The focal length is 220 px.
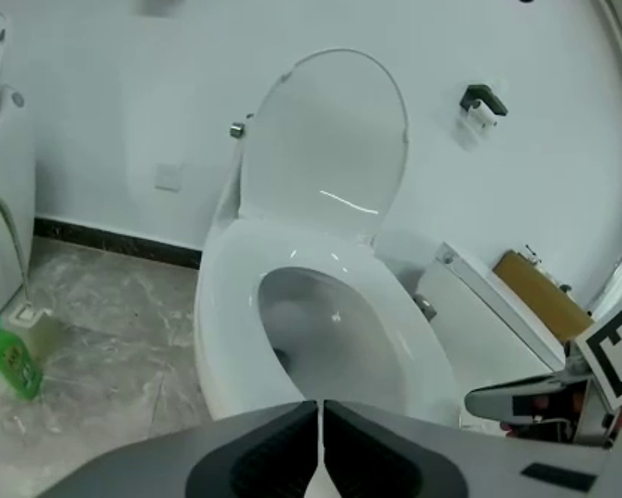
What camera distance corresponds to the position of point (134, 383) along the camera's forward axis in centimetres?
40.2

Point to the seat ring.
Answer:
[412, 352]

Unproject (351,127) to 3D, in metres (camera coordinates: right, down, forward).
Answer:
(0.084, -0.263, 0.465)

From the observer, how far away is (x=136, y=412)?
347 millimetres

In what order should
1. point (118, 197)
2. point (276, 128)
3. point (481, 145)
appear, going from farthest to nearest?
1. point (481, 145)
2. point (118, 197)
3. point (276, 128)

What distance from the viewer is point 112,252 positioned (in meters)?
0.76

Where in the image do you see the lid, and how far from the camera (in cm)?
[330, 128], 45.6 cm

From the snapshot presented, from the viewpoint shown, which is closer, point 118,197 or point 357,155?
point 357,155

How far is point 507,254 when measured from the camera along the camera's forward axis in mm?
1153

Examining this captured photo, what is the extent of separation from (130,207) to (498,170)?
1.59 m

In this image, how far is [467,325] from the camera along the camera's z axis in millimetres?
669

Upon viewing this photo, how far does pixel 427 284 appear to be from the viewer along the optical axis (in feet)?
2.88

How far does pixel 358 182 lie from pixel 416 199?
1.774 ft

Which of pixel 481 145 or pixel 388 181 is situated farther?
pixel 481 145

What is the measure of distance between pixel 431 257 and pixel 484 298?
46.0 cm

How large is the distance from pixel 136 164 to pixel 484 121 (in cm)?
126.4

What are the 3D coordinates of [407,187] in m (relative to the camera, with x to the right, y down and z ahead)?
(0.392, -0.262, 0.885)

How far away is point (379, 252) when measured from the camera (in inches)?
40.02

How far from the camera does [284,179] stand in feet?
1.50
